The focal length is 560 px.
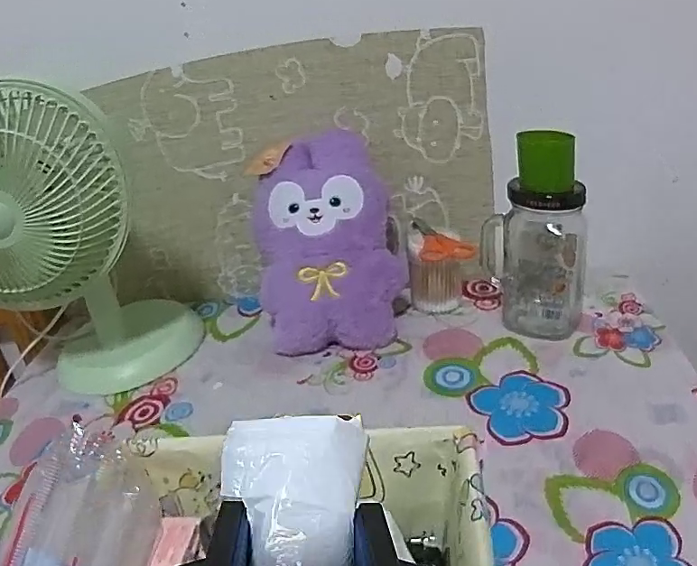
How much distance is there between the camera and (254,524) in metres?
0.102

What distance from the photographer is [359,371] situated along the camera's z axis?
0.490 metres

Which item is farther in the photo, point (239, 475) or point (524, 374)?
point (524, 374)

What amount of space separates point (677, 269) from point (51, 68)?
0.782m

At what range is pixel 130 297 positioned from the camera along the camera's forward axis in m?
0.674

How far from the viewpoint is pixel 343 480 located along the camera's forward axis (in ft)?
0.358

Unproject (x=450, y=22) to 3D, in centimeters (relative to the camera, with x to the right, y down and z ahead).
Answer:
(10.8, -27.1, 52.3)

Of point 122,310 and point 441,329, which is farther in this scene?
point 122,310

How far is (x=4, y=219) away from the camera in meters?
0.379

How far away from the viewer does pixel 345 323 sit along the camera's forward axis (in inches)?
20.08

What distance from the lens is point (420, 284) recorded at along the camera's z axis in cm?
56.1

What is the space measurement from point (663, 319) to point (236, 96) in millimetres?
579

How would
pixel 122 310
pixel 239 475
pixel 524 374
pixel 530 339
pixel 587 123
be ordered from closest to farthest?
1. pixel 239 475
2. pixel 524 374
3. pixel 530 339
4. pixel 587 123
5. pixel 122 310

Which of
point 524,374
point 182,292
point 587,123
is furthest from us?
point 182,292

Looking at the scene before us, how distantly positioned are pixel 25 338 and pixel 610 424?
2.275ft

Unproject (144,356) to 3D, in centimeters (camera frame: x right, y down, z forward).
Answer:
(-20.1, 6.9, 52.2)

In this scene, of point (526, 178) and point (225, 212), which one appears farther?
point (225, 212)

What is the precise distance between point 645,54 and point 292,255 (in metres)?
0.445

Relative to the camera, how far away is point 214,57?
0.548 metres

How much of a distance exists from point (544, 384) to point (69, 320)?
585 mm

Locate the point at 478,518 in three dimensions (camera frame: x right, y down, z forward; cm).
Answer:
(5.6, 9.5, 21.1)

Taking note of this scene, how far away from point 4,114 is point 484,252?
0.479 m

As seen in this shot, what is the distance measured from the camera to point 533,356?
0.482 meters
